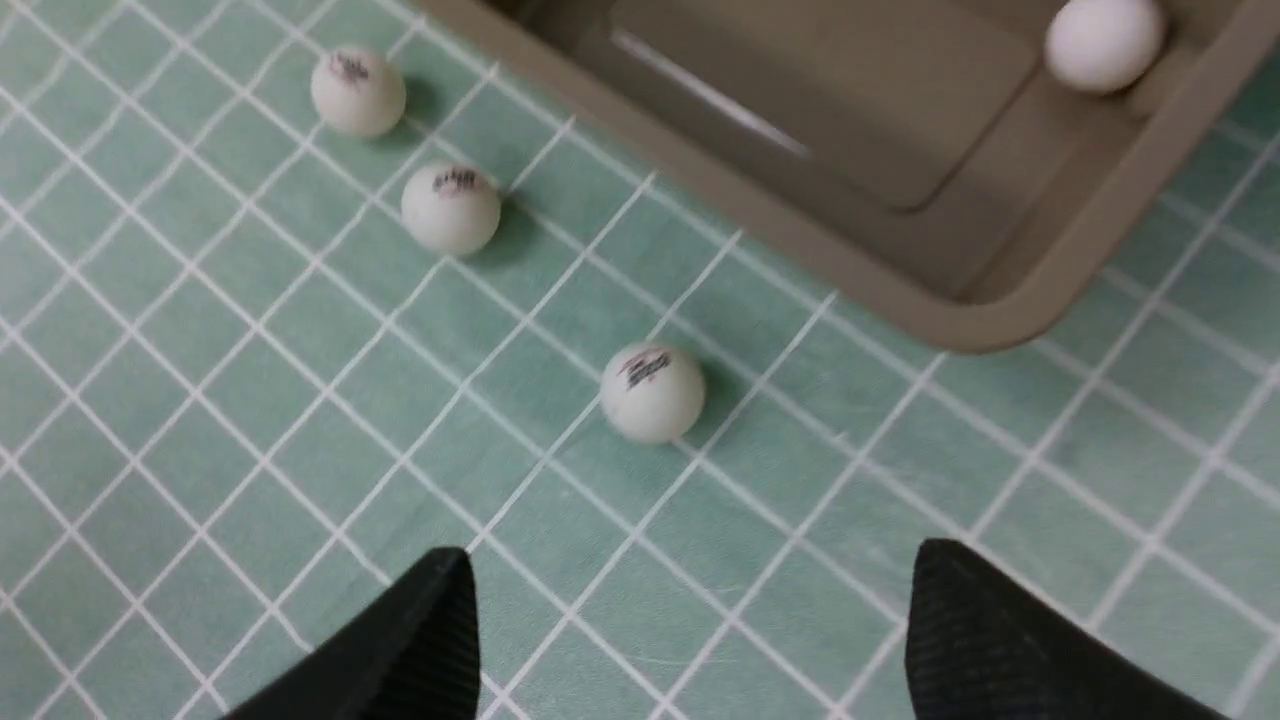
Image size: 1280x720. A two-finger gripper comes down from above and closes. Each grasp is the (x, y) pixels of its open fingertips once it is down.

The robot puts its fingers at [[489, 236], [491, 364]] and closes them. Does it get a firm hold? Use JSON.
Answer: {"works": false, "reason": "finger_hits_object"}

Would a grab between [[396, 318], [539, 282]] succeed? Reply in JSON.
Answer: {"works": false, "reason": "misses"}

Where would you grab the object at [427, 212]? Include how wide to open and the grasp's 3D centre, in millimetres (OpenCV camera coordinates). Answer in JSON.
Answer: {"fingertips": [[410, 269], [518, 180]], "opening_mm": 60, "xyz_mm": [-84, -65, 392]}

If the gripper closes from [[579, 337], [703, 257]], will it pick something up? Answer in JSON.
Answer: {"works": false, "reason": "misses"}

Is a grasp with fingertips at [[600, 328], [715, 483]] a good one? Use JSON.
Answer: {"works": true}

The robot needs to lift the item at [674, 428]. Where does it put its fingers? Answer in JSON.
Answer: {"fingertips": [[595, 444], [722, 358]]}

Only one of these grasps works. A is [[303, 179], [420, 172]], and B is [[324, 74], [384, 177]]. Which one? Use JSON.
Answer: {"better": "B", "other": "misses"}

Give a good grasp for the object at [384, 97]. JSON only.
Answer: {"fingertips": [[321, 151], [423, 69]]}

